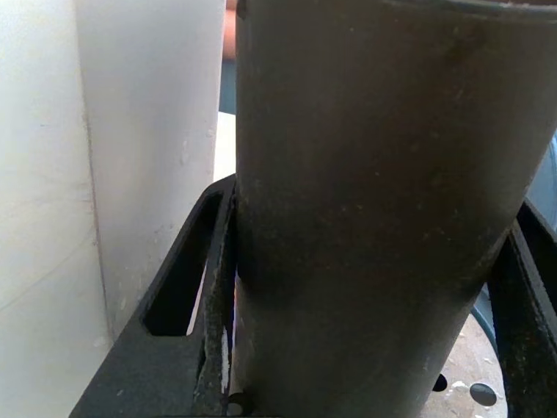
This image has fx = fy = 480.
Measured from the camera, the surface at (149,134) is 0.121 metres away.
As for the surface at (430,411) and the surface at (204,339), the farther away is the surface at (430,411).
From the viewpoint of this photo, the cup @ (384,199) is 0.082 metres away.
The camera sees the surface at (434,7) at a depth of 0.063 metres.
Of the surface at (551,336) and the surface at (138,220), the one farther from the camera is the surface at (138,220).
The camera is separated from the surface at (133,206) by 0.121 metres.
The cup @ (384,199) lies at a distance from the surface at (430,411) of about 0.090 metres.
